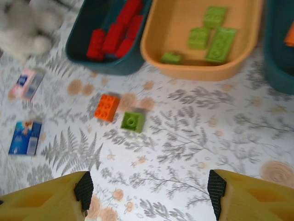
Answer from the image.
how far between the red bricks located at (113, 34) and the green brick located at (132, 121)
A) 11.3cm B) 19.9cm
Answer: B
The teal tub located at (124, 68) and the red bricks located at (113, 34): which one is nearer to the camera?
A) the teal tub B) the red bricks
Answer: A
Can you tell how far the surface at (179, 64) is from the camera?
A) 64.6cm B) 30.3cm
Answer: B
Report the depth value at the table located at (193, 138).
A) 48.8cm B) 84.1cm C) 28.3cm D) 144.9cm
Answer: C
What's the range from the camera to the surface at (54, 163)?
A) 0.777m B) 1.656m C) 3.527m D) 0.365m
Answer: D
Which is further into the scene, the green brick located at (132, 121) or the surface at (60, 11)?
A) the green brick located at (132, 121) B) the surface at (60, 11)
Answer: B
